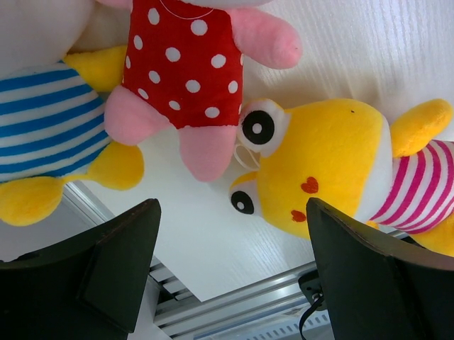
Which edge of the photo, left or right, is the blue-striped yellow toy at <50, 127> farther from?
Right
If this camera image were flipped horizontally twice, which side of the blue-striped yellow toy at <50, 127> would the red-striped yellow toy at <333, 170> be on: right or left?
Right
Which direction, left or right, would the red-striped yellow toy at <333, 170> travel in this view if relocated to the gripper's other side?
Left
